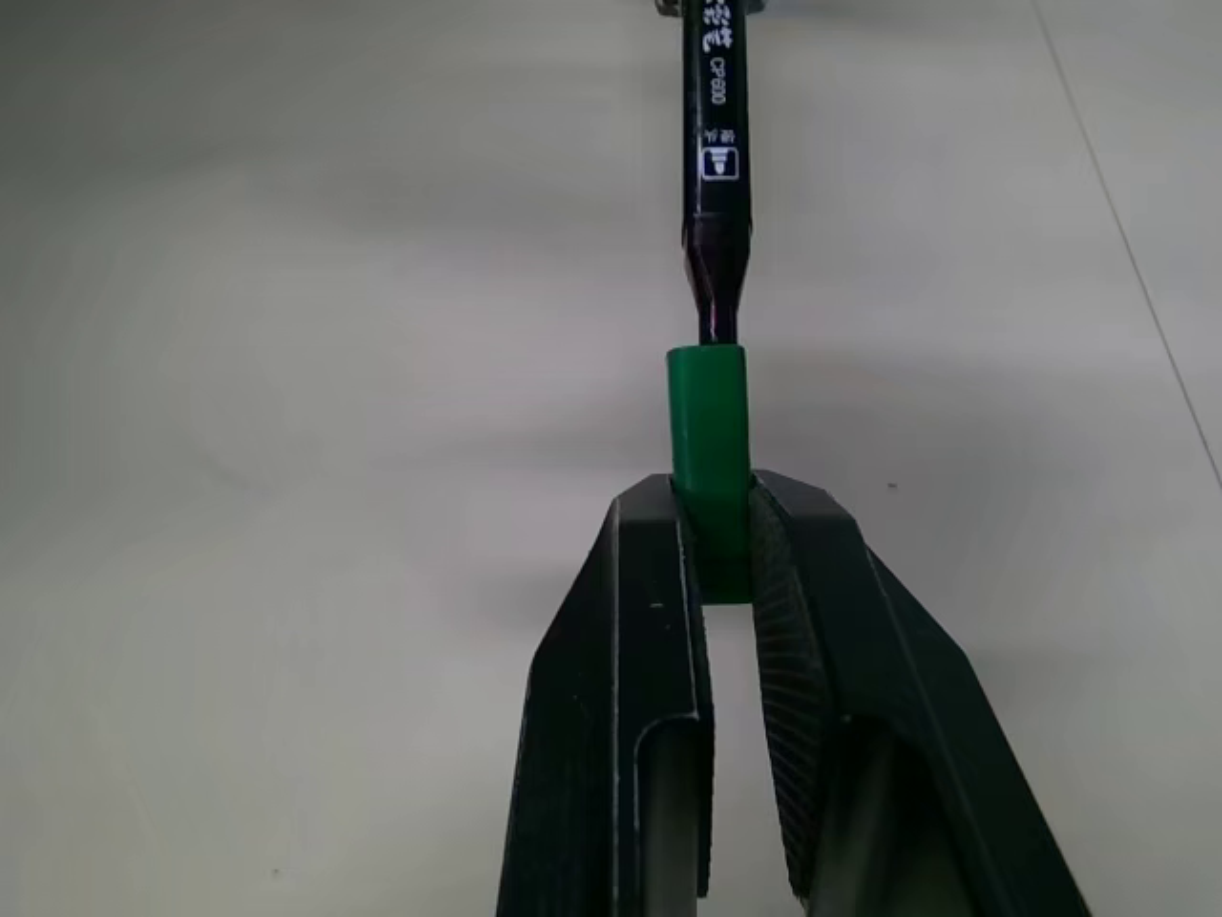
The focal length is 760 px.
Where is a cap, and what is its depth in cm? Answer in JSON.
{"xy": [707, 449], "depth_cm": 9.5}
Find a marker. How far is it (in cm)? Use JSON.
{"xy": [720, 172], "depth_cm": 11.2}
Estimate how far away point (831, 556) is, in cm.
7.2
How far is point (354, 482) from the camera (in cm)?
18.7
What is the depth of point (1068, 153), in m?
0.28
